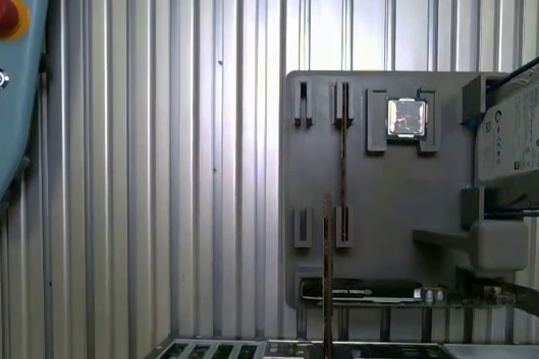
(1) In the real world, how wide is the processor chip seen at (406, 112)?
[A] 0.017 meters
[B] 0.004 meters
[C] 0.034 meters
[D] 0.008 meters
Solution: [C] 0.034 meters
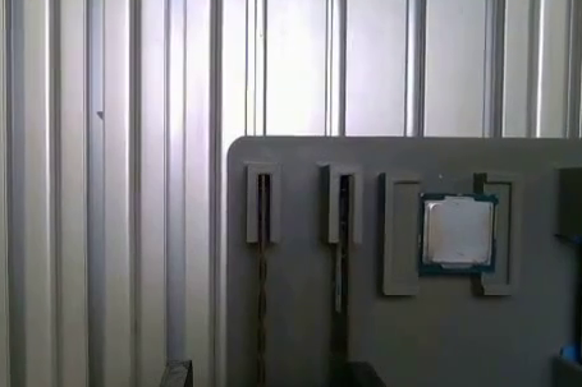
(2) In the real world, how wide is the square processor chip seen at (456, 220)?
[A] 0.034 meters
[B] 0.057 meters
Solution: [A] 0.034 meters
